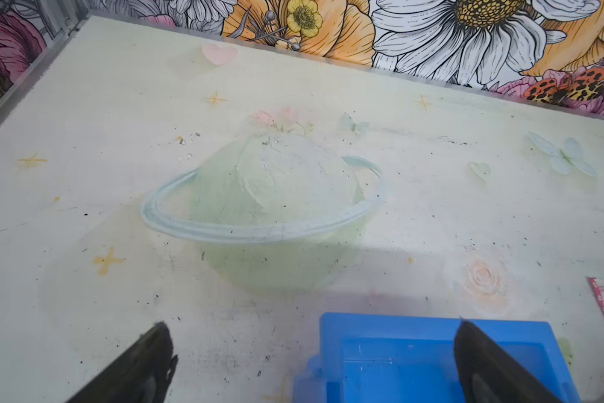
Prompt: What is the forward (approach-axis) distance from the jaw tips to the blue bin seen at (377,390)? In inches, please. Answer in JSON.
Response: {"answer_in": 3.1}

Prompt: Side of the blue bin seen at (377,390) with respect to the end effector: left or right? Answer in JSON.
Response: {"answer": "right"}

